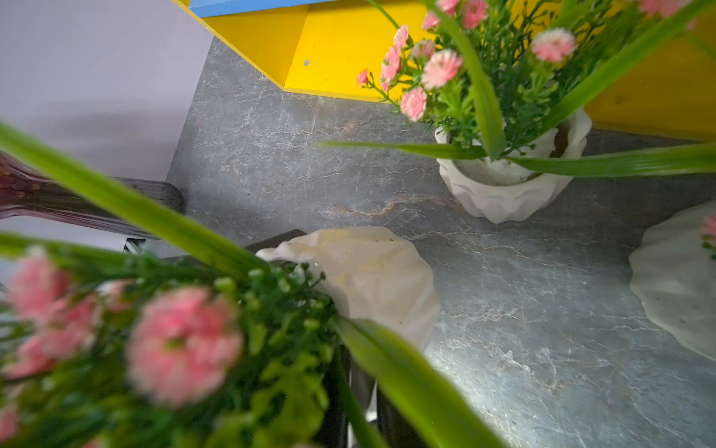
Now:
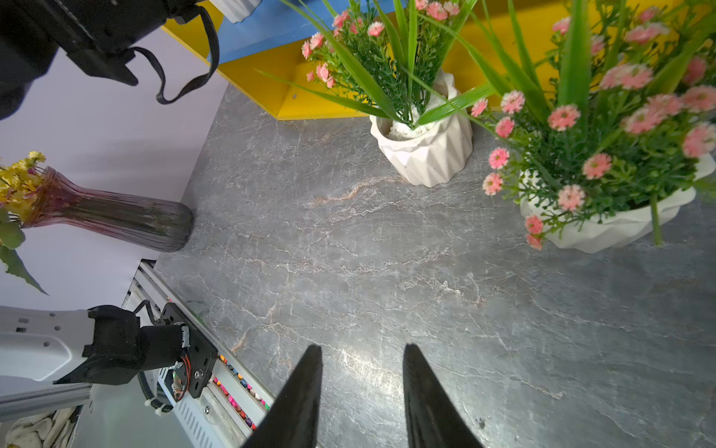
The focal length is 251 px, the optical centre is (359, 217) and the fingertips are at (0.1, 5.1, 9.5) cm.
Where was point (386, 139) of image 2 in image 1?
[463, 175]
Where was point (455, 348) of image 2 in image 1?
[519, 436]
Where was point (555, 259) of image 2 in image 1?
[673, 358]
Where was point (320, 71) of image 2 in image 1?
[408, 98]
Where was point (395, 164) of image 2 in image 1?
[459, 196]
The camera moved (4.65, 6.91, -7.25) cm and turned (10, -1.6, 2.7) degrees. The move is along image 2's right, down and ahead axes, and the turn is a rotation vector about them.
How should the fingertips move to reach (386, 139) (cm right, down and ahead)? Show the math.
Same point in image 1: (463, 175)
Lens distortion: small
Corrected for the turn = (463, 175) rotated by (-10, 1.6, -2.7) degrees = (469, 214)
Shift in x = 469 - 386 = 83 px
Pixels from centre = 469 - 359 = 110 px
Depth = (focal length · move right - pixels from centre · move ahead) / shift = (251 · 4.65 - 110 · (-7.25)) / 83 = (1167.15 - (-797.5)) / 83 = 1964.65 / 83 = 23.7 cm
Right of the camera ≈ 2.6 cm
Down from the camera ≈ -6.9 cm
From the fingertips = (right, down, depth) - fingertips = (2.6, -6.9, 23.7) - (0.1, 5.1, 9.5) = (2.5, -12.0, 14.2) cm
Between the fingers? no
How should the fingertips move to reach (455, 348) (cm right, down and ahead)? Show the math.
Same point in image 1: (519, 436)
Lens distortion: small
Corrected for the turn = (519, 436) rotated by (-10, 1.6, -2.7) degrees = (576, 524)
Shift in y = 524 - 348 = 176 px
Pixels from centre = 524 - 217 = 307 px
Depth = (focal length · move down - pixels from centre · move ahead) / shift = (251 · 6.91 - 307 · (-7.25)) / 176 = (1734.41 - (-2225.75)) / 176 = 3960.16 / 176 = 22.5 cm
Right of the camera ≈ 8.6 cm
Down from the camera ≈ 11.0 cm
From the fingertips = (right, down, depth) - fingertips = (8.6, 11.0, 22.5) - (0.1, 5.1, 9.5) = (8.5, 5.9, 13.0) cm
Between the fingers? no
